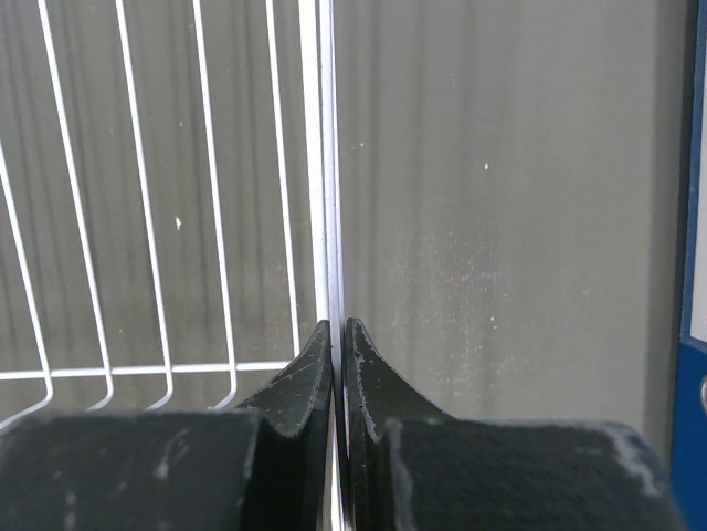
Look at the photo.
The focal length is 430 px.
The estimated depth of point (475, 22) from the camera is 22.2 cm.
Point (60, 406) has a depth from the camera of 24.7 cm.
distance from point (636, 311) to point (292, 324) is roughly 19.6 cm
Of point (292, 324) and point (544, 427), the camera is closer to point (544, 427).
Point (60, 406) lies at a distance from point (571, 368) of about 29.6 cm.
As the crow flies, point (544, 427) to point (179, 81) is 24.4 cm.
